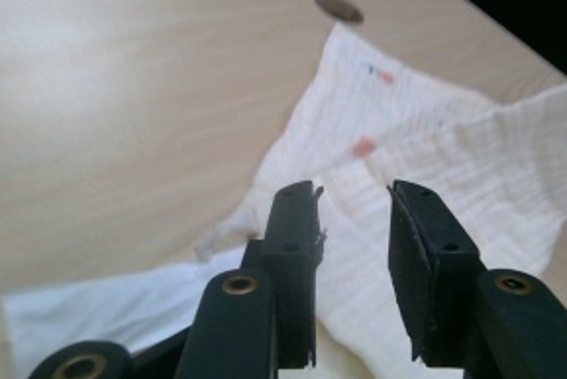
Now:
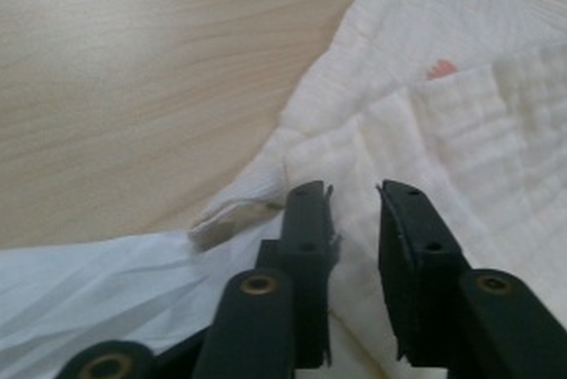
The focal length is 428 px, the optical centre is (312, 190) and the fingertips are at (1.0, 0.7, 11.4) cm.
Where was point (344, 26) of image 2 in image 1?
[294, 116]
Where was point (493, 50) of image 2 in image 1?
[401, 129]
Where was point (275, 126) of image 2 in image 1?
[249, 187]
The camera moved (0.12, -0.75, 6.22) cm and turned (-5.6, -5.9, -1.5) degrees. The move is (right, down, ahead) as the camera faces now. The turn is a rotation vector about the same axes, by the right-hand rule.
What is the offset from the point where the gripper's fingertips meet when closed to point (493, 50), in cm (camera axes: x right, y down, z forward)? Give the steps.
Same point in image 1: (401, 129)
Lens distortion: small
Corrected for the turn = (401, 129) rotated by (5.6, 5.9, 1.5) degrees = (453, 86)
Parallax in x = 453 - 493 = -40 px
Pixels from centre = 453 - 312 = 141 px
Depth = (focal length * move right - pixels from centre * move ahead) / parallax = (428 * 0.12 - 141 * 6.22) / (-40) = (51.36 - 877.02) / (-40) = -825.66 / (-40) = 20.6 cm
Right of the camera = (x - centre x) * depth / focal length = (493 - 312) * 20.6 / 428 = 8.7 cm
Down from the camera = (y - centre y) * depth / focal length = (50 - 190) * 20.6 / 428 = -6.7 cm
Offset = (right, down, depth) - fingertips = (8.7, -6.7, 20.6) - (1.0, 0.7, 11.4) = (7.7, -7.4, 9.2) cm
Would the fingertips close on that exact spot? no
